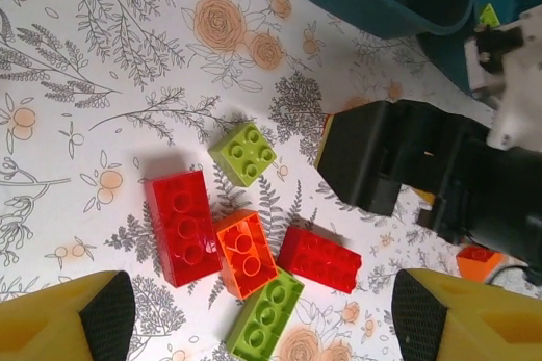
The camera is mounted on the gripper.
> If you slide a card upward over the picture from the bottom, which of the green brick at pixel column 259, row 326 or the red lego at pixel column 179, row 196 disappears later?
(A) the red lego (B) the green brick
A
> If a marble started at the red lego at pixel column 179, row 196 and rolled straight toward the left edge of the photo, would it cross the photo's centre line?
(A) yes (B) no
B
> Hooking the red lego at pixel column 179, row 196 and towing it leftward across the picture would take it which way, away from the centre or toward the centre?
(A) toward the centre (B) away from the centre
B
> Suppose a haze effect is added that grows stronger toward the bottom of the picture; which of the green brick at pixel column 259, row 326 or the red lego at pixel column 179, row 196 looks hazier?
(A) the green brick (B) the red lego
A
